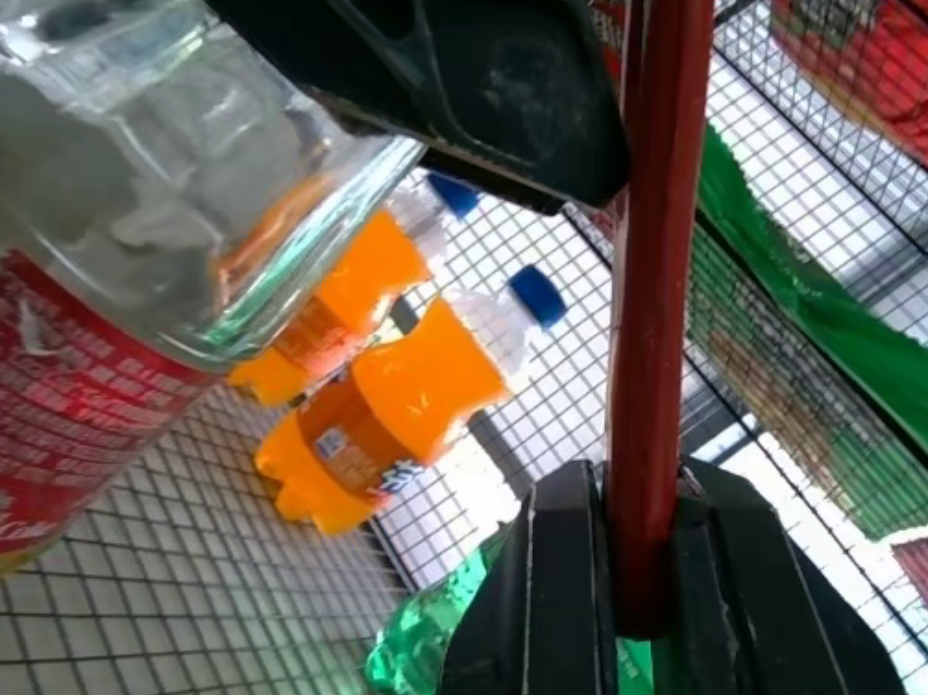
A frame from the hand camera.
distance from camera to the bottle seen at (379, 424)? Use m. 0.321 m
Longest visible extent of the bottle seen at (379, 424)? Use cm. 16.1 cm
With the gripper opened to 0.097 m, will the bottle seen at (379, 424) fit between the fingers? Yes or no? Yes
